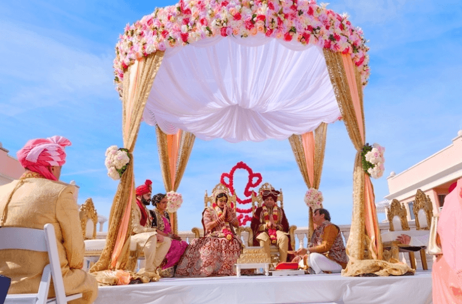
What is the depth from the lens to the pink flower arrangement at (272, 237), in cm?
619.5
